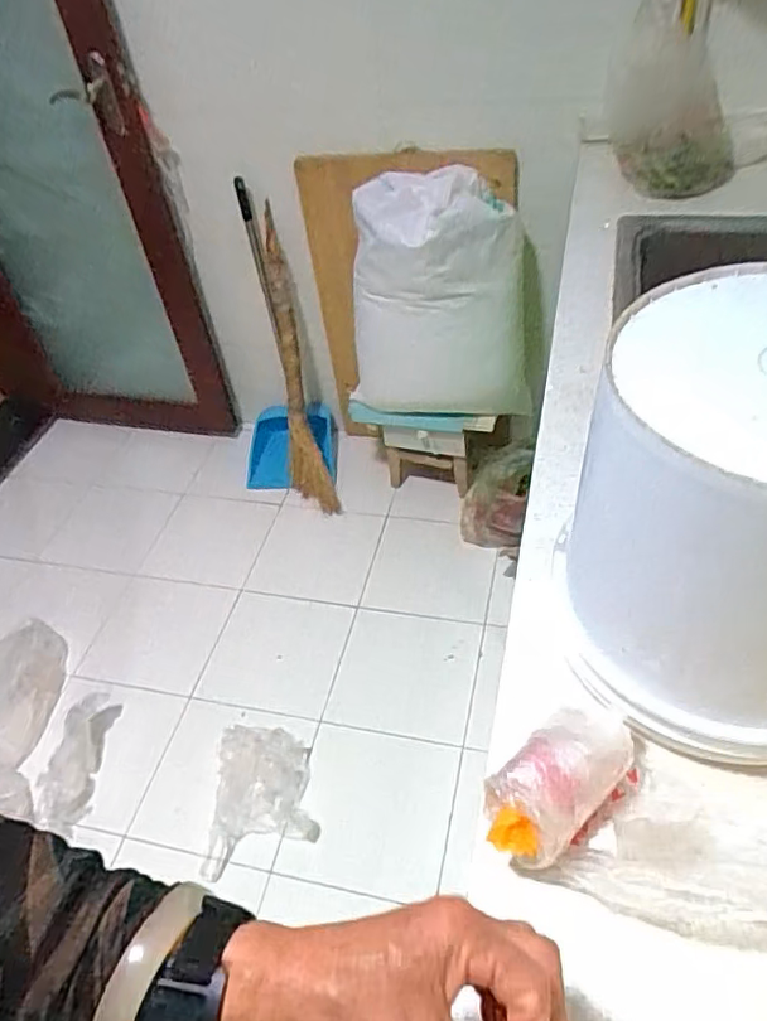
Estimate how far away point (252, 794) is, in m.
1.367
